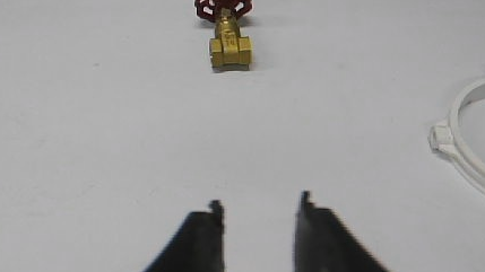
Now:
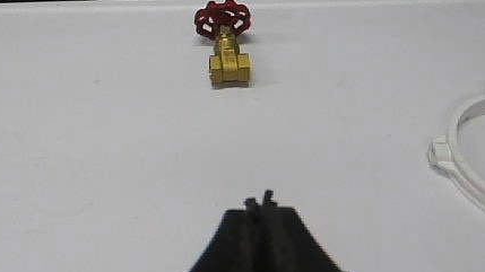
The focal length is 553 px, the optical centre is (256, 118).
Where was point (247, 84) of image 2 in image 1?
[247, 67]
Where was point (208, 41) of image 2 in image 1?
[209, 24]
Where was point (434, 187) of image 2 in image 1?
[435, 171]
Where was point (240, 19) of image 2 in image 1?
[241, 2]
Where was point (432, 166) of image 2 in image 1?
[433, 149]
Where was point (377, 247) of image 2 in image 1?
[377, 230]
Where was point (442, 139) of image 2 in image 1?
[444, 123]
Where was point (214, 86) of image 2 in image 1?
[214, 69]
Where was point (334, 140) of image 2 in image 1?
[335, 124]
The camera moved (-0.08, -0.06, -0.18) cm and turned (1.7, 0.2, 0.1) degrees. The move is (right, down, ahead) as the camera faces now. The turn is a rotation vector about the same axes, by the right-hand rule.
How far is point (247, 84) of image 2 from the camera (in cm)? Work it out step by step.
Same point in image 1: (247, 67)
Lens distortion: small
With the camera's turn undone = (247, 67) rotated by (-1.7, -0.2, -0.1) degrees = (245, 84)
Disparity in x = 245 - 247 = -2 px, too small to triangulate
Depth ≈ 48.8 cm
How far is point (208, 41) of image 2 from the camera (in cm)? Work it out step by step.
Same point in image 1: (209, 24)
Lens distortion: small
With the camera's turn undone = (209, 24) rotated by (-1.7, -0.2, -0.1) degrees = (207, 41)
Disparity in x = 207 - 208 = -1 px, too small to triangulate
Depth ≈ 52.4 cm
